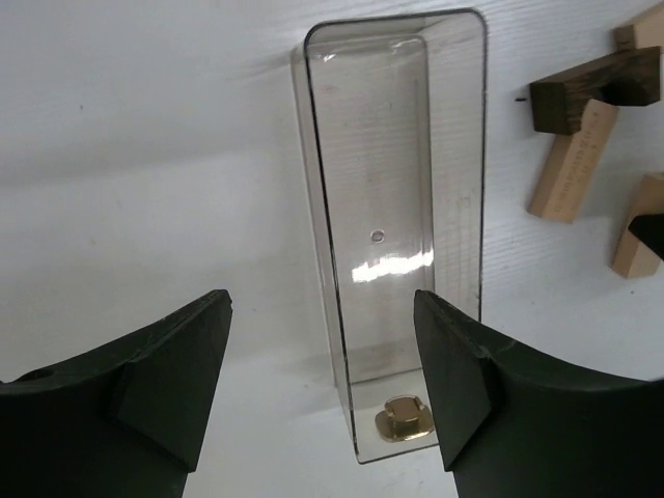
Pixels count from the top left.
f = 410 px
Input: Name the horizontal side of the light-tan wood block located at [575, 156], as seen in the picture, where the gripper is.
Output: left
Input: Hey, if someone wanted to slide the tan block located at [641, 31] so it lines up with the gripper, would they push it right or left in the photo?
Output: left
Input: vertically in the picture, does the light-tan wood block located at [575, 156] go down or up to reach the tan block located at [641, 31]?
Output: up
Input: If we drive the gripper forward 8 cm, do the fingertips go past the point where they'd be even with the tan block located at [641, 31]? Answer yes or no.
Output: no
